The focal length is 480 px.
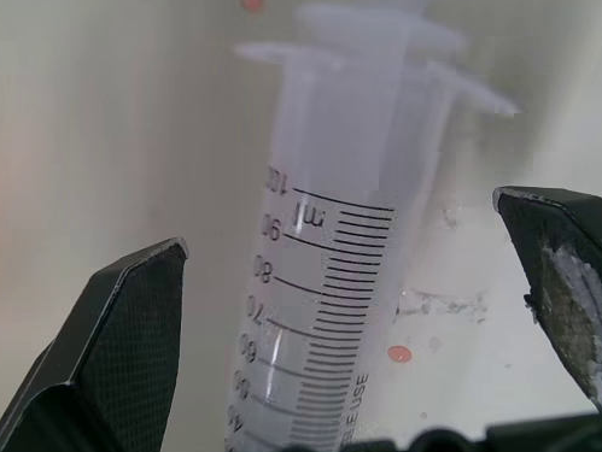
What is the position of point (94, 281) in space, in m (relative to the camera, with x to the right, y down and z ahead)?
(-0.034, 0.009, 0.077)

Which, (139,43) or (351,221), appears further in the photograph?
(139,43)

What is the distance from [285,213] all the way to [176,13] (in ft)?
0.209

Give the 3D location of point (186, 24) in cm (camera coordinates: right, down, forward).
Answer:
(-2.9, -5.1, 11.7)

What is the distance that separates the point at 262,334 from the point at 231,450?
0.103ft

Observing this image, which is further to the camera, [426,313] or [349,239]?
[426,313]

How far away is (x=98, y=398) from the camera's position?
63 millimetres

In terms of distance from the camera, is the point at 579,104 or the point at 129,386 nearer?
the point at 129,386

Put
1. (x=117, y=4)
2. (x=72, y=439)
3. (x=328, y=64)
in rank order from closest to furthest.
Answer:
(x=72, y=439)
(x=328, y=64)
(x=117, y=4)

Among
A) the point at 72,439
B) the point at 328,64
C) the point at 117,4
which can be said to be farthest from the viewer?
the point at 117,4

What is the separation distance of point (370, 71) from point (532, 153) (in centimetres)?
5.3

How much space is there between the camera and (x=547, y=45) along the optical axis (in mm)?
106

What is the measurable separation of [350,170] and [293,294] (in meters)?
0.026

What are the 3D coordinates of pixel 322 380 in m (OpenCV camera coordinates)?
(0.004, 0.030, 0.095)

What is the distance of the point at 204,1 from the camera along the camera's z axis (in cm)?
11.5

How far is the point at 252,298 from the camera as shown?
3.84 inches

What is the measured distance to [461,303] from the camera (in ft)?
0.406

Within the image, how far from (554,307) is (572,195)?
0.064 feet

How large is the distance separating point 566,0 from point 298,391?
0.333ft

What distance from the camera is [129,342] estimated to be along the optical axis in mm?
74

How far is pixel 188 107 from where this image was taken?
0.403ft

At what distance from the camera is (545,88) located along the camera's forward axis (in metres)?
0.109

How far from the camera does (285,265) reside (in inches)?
3.63
